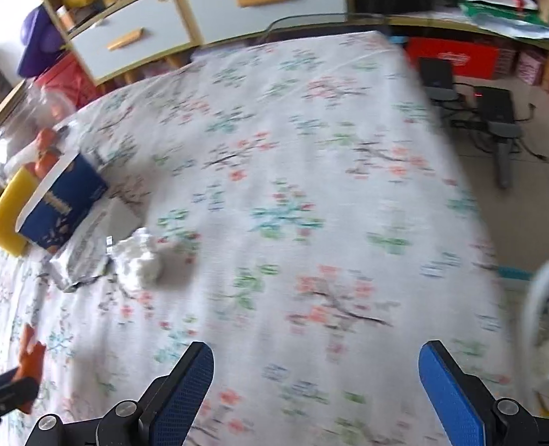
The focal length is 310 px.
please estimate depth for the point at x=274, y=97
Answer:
0.279 metres
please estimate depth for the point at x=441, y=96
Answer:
0.547 metres
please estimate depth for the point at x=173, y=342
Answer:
0.178 metres
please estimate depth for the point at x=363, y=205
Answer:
0.194 metres
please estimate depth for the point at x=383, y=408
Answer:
0.128 metres
